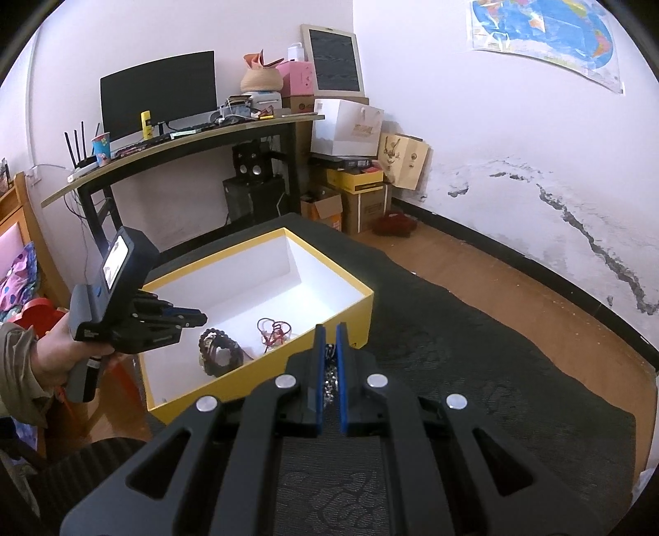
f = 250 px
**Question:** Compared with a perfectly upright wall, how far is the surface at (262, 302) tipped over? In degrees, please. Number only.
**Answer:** 87

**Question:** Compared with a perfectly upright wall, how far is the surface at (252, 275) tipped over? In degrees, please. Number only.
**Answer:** 0

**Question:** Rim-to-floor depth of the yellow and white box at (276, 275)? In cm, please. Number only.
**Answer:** 11

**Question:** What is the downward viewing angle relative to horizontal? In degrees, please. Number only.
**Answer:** 36

